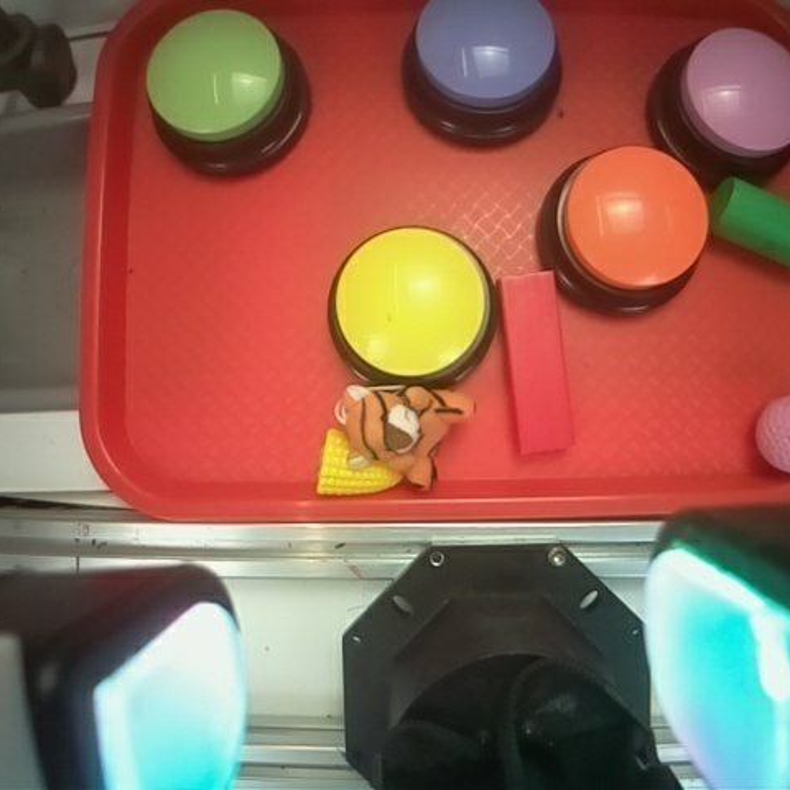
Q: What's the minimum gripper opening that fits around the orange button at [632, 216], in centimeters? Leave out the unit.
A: 7.4
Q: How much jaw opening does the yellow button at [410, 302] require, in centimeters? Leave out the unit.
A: 8.0
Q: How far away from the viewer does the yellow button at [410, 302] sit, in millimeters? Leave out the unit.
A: 255
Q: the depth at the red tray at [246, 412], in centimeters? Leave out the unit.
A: 28.2
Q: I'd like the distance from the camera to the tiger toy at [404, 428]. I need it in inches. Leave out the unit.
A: 9.9
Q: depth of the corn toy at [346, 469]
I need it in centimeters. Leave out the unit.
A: 26.2
